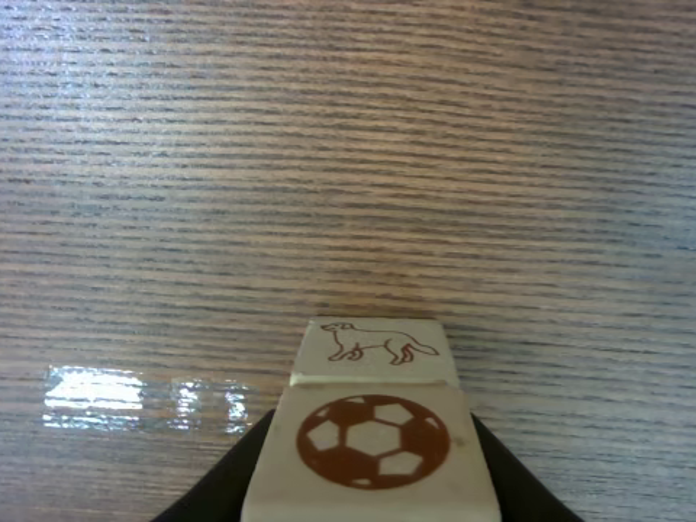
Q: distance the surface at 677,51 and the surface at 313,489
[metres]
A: About 0.106 metres, straight-line.
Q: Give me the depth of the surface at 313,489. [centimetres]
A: It's roughly 6.4 centimetres from the lens.
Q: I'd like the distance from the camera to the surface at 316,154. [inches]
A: It's 4.0 inches away.
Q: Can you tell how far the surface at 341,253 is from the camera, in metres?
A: Close to 0.108 metres.
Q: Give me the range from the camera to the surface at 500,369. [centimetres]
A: 11.4 centimetres.
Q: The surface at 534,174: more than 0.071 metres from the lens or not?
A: Yes.
